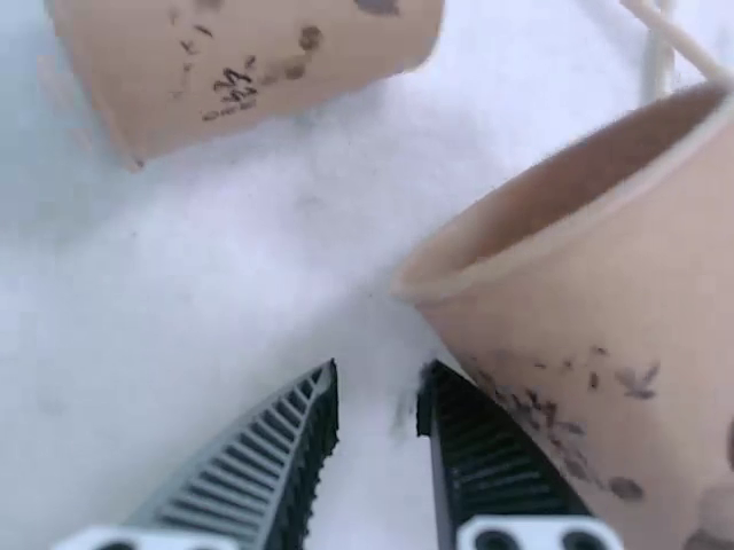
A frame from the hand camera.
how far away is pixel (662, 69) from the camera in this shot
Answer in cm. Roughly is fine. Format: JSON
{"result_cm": 18}
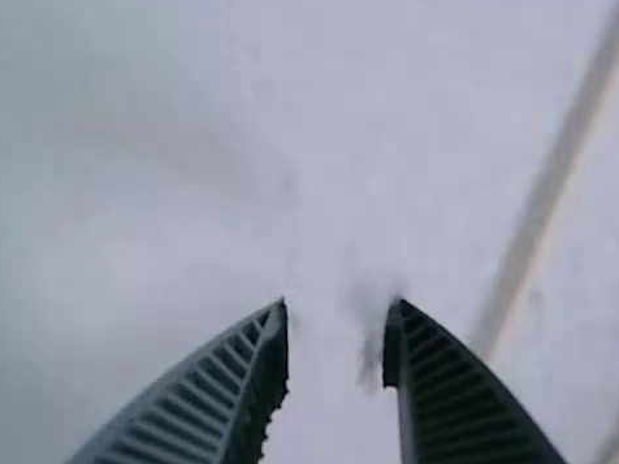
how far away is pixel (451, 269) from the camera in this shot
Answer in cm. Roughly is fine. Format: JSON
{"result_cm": 18}
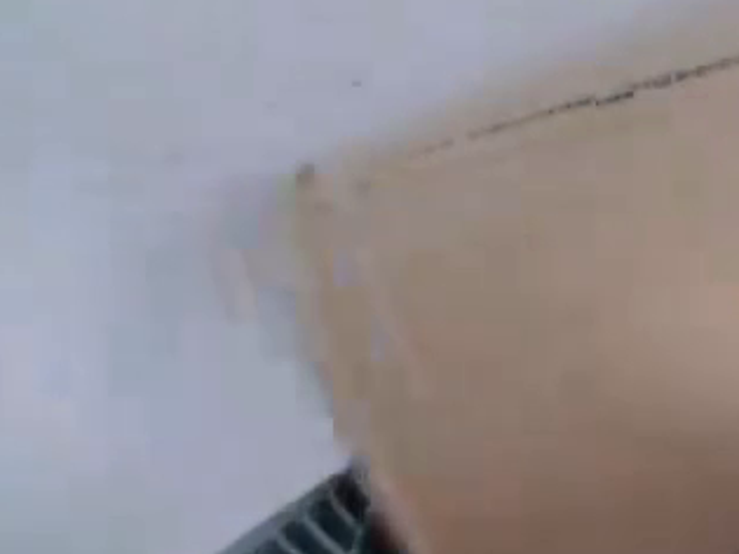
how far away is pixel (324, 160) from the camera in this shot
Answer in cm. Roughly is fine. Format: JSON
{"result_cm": 17}
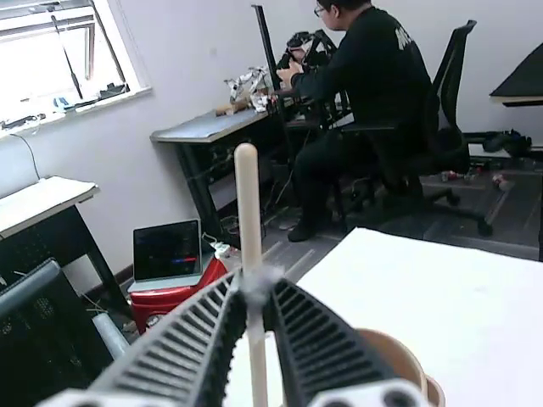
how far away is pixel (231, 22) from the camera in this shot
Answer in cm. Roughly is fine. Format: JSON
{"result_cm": 241}
